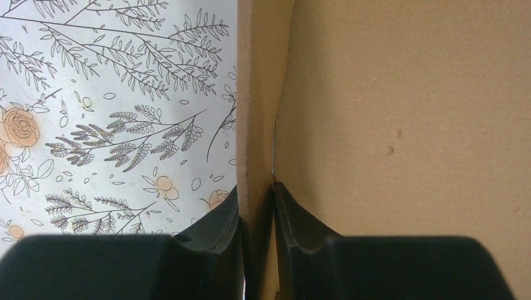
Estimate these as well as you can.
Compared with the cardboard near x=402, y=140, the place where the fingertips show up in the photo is lower.
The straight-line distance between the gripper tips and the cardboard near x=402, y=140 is 75 mm.
